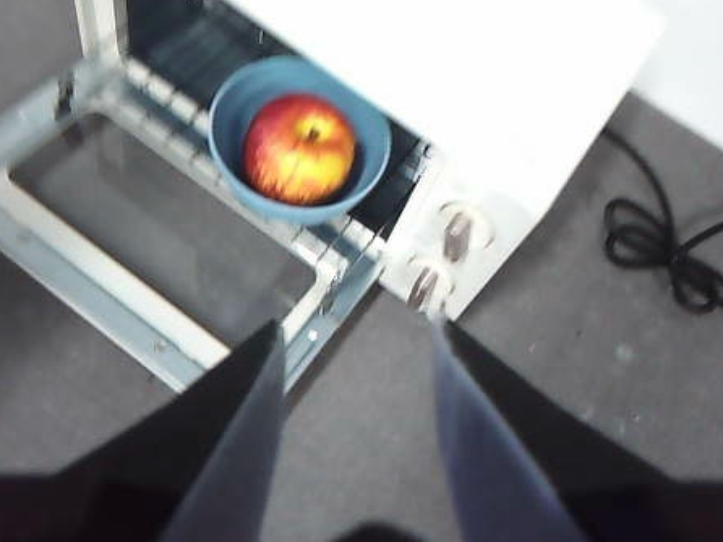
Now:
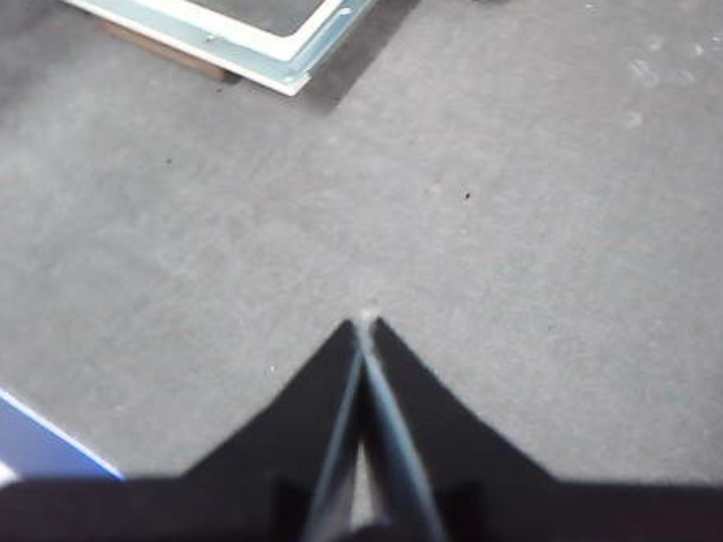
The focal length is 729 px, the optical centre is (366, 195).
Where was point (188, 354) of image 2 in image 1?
out of view
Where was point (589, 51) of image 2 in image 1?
hidden
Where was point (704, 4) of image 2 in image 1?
[632, 371]
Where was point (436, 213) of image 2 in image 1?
out of view
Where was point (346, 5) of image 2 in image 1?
[313, 327]
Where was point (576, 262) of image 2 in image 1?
out of view
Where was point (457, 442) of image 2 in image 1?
on the gripper
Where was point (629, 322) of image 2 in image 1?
out of view
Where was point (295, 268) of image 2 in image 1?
out of view
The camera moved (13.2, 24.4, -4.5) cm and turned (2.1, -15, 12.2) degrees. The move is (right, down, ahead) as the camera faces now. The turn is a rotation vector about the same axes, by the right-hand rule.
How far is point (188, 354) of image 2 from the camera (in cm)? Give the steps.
In image 1: out of view, so can't triangulate
Depth ≈ 44.8 cm
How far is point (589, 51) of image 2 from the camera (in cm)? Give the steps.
In image 1: hidden, so can't triangulate
Depth ≈ 54.7 cm
